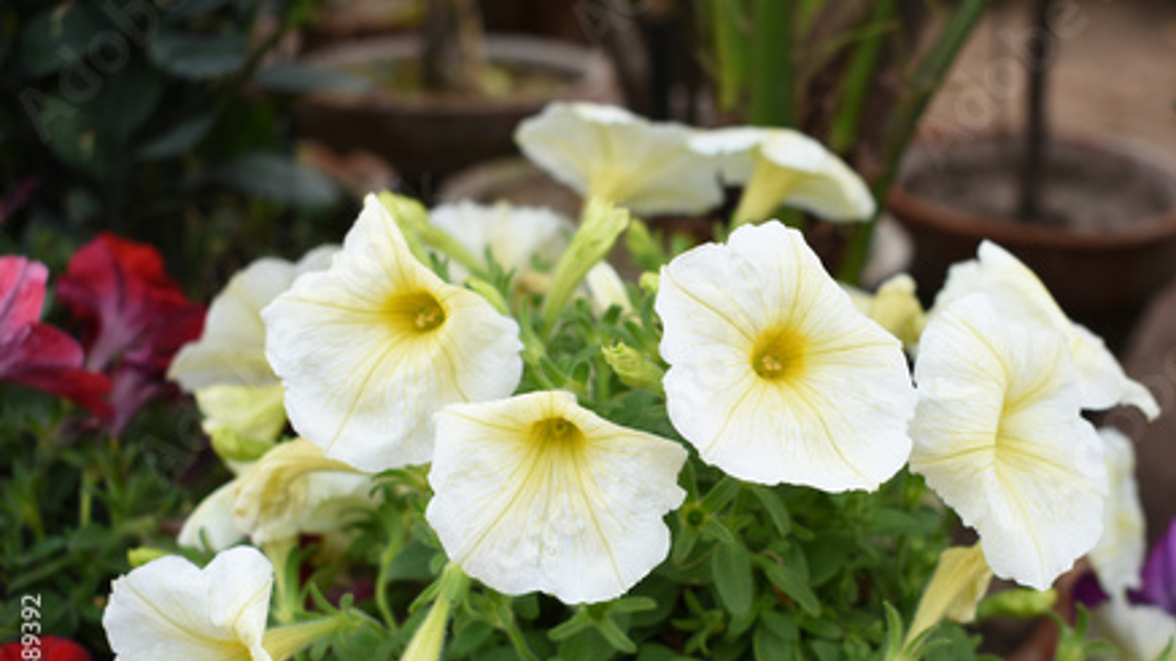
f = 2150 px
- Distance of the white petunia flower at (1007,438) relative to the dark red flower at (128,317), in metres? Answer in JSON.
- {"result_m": 0.34}
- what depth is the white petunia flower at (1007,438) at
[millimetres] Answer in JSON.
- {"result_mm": 633}
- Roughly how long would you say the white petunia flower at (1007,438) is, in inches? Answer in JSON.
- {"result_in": 3}
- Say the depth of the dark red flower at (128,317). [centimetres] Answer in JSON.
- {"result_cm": 79}
